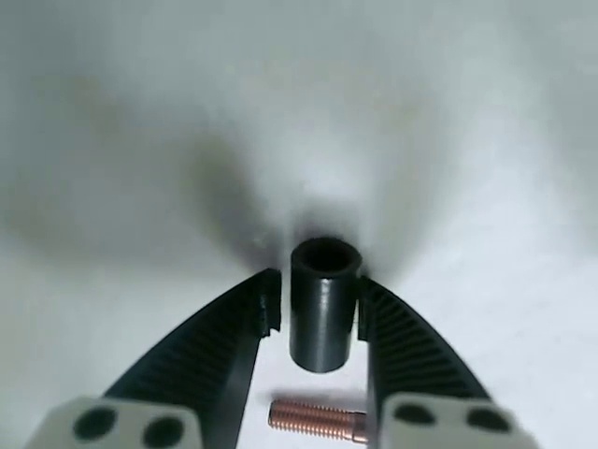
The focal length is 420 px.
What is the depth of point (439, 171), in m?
0.127
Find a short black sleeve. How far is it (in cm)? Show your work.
Position in the image: (324, 327)
Edges: (314, 372), (328, 238)
Size in pixels = √((328 - 314)² + (372 - 238)²) = 135 px
Actual size ≈ 4.4 cm
Distance from the camera = focal length × actual size / size in pixels = 420 × 4.4 / 135 = 13.7 cm
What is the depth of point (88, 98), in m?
0.122
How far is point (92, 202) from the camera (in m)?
0.142
